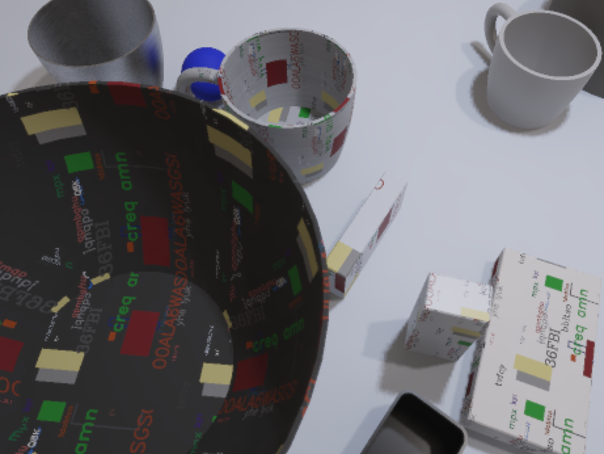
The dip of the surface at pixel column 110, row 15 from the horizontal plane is 83°.
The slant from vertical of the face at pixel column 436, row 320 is 0°.
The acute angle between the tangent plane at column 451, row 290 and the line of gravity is 90°.
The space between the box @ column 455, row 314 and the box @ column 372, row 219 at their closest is 0.043 m.
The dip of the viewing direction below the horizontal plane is 61°.
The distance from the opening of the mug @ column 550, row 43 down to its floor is 0.056 m.
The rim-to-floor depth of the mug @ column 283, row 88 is 0.072 m.
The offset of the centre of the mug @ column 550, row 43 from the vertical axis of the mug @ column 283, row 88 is 0.201 m.
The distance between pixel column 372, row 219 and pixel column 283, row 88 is 0.145 m.
